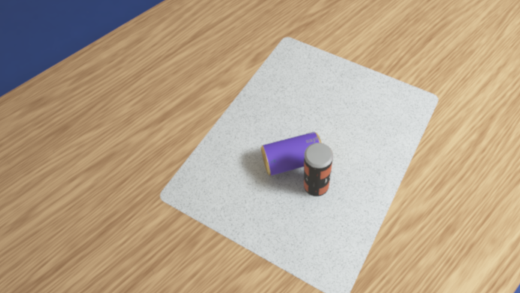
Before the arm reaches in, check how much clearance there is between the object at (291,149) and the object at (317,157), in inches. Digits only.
0.4
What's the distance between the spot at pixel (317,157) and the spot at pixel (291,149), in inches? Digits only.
4.0
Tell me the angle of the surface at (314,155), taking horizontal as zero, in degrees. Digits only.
0
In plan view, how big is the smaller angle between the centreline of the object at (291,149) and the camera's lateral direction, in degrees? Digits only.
14
